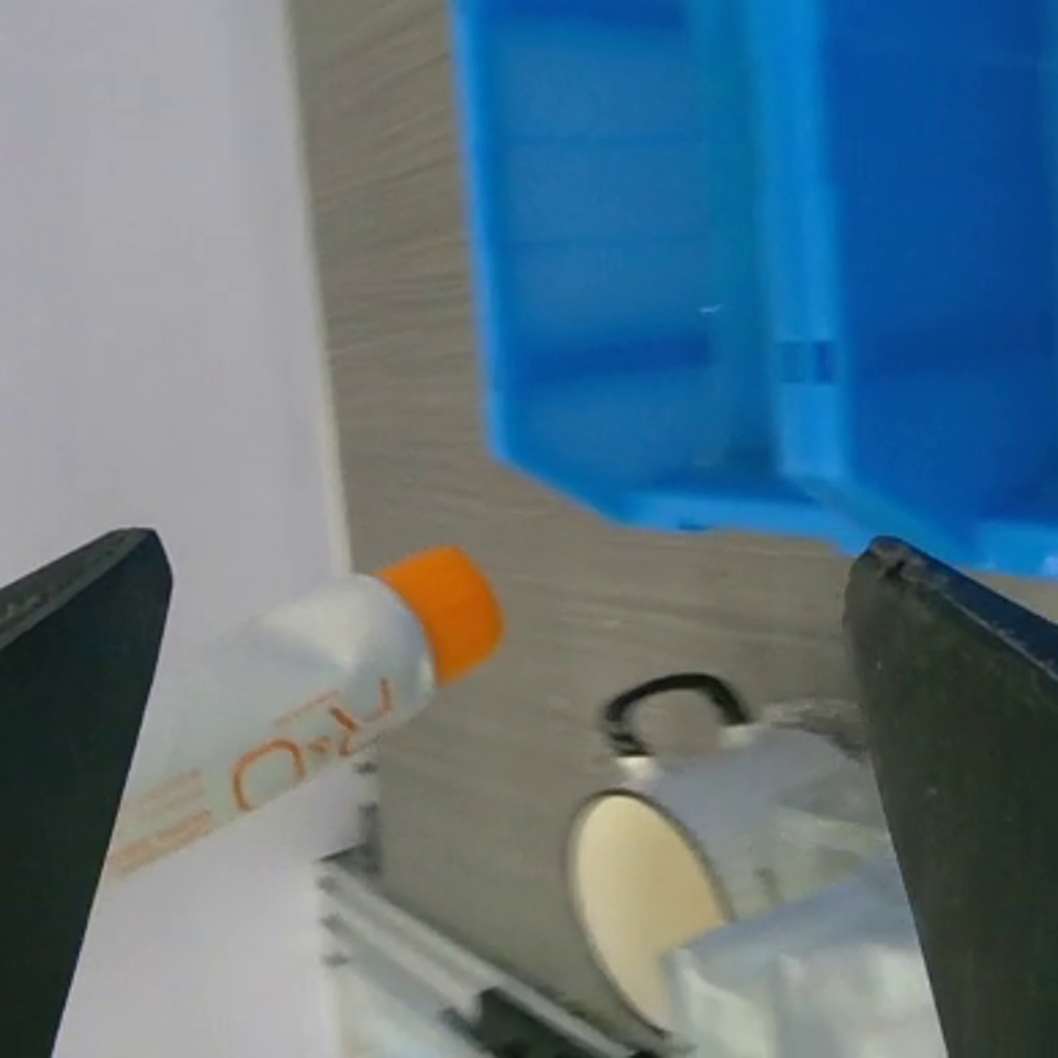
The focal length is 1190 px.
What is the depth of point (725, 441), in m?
0.49
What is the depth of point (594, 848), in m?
0.44
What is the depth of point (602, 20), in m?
0.45
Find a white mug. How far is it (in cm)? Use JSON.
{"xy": [665, 840], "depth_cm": 40.6}
